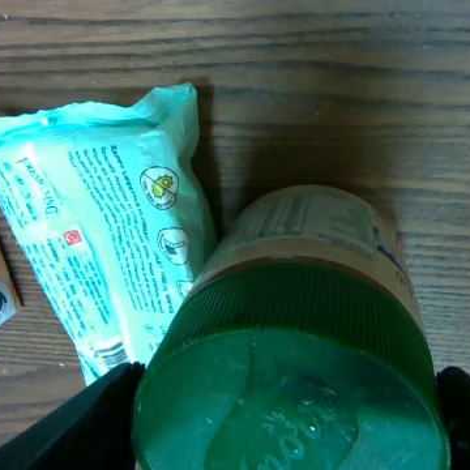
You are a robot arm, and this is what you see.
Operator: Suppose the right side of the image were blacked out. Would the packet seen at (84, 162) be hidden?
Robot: no
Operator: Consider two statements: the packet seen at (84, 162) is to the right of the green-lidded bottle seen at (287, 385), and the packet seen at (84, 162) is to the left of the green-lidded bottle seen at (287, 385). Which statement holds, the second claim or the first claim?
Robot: the second claim
